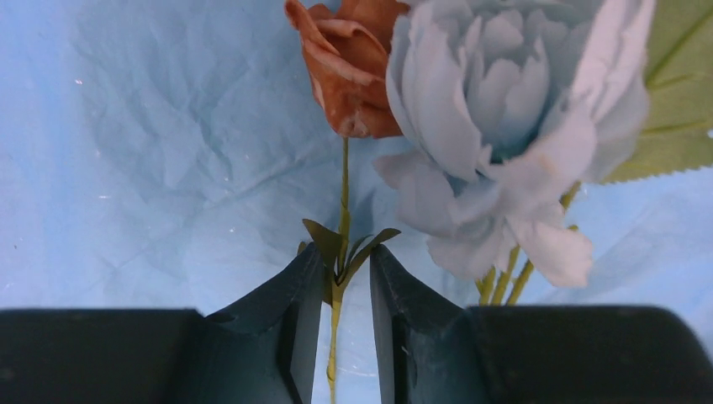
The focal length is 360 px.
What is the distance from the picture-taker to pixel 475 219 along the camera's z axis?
7.6 centimetres

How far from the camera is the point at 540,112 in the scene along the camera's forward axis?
65 millimetres

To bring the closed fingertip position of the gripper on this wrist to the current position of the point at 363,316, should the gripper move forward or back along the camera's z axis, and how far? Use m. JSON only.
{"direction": "forward", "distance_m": 0.021}

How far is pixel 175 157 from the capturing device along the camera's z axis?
0.420 ft

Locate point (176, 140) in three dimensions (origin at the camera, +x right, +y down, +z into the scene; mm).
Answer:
(-61, -23, 125)

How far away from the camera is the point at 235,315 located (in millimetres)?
75

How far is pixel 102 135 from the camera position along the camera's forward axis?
4.71 inches

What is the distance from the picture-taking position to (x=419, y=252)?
0.510ft

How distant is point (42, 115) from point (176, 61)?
45 millimetres

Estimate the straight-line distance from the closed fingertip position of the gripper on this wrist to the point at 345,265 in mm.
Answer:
9

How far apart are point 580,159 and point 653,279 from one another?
14.4cm

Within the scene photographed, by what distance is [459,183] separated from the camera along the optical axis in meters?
0.079

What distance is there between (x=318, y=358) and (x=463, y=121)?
14.7 centimetres

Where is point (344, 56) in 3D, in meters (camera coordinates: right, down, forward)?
(-0.002, -0.040, 0.097)

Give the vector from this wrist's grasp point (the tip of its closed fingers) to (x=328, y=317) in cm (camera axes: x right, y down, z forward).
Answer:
(-0.8, 3.3, 1.9)

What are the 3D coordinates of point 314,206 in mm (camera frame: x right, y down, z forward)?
(-15, 0, 145)

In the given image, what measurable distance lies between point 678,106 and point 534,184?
42 mm

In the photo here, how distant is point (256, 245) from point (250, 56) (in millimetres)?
73

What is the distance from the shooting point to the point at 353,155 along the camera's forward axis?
0.448 feet

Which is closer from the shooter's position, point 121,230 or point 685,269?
point 121,230

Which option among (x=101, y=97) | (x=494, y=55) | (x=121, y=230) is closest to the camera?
(x=494, y=55)

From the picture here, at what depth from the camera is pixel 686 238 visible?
0.509 ft

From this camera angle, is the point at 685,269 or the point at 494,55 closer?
the point at 494,55

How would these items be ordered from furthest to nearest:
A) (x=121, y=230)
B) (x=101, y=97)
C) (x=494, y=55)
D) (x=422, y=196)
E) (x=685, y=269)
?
(x=685, y=269), (x=121, y=230), (x=101, y=97), (x=422, y=196), (x=494, y=55)

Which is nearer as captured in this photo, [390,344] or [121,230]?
[390,344]

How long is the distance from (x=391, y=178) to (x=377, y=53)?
34 mm

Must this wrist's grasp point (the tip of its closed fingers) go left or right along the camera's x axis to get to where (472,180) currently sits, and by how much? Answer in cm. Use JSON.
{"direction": "right", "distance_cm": 2.7}
